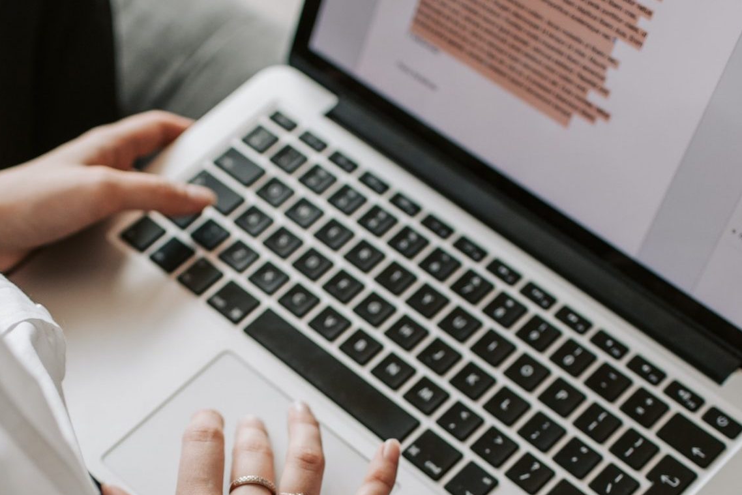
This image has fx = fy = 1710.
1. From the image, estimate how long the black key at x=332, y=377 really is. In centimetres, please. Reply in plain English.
The estimate for the length of the black key at x=332, y=377 is 8.7 cm.
